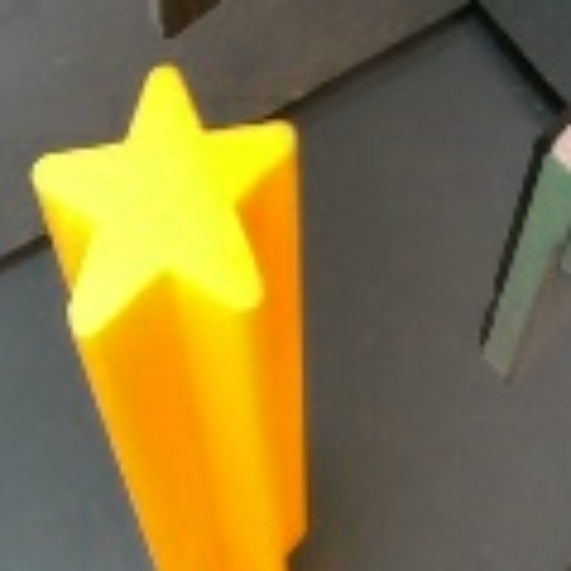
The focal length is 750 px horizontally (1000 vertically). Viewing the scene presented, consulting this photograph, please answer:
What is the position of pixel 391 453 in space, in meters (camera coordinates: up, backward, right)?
(-0.048, -0.284, 0.040)

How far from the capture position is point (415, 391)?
296mm

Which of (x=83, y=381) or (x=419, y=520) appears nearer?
(x=419, y=520)

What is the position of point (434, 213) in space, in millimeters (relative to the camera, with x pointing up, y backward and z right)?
(24, -336, 67)

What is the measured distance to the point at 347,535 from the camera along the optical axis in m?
0.270

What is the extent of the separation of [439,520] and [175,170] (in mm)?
165

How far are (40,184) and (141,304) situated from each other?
0.031 m

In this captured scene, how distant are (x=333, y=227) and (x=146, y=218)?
0.643ft

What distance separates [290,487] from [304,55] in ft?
0.617

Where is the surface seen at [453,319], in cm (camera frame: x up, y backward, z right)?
(-1.0, -31.0, 6.9)

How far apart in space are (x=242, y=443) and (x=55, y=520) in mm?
136

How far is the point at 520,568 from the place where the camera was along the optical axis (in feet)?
0.859

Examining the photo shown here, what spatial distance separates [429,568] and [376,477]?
0.031 metres

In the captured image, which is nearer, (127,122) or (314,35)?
(127,122)

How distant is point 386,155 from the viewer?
35.3cm

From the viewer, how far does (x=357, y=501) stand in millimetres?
275

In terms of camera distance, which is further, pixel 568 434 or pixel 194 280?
pixel 568 434

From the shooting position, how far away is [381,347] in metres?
0.305

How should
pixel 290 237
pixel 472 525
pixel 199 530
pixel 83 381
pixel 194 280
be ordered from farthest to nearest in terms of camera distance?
pixel 83 381 > pixel 472 525 > pixel 199 530 > pixel 290 237 > pixel 194 280

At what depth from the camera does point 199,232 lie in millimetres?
142

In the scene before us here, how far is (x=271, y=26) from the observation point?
355 mm

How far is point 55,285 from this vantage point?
32.5 cm

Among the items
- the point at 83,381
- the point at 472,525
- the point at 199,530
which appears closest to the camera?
the point at 199,530
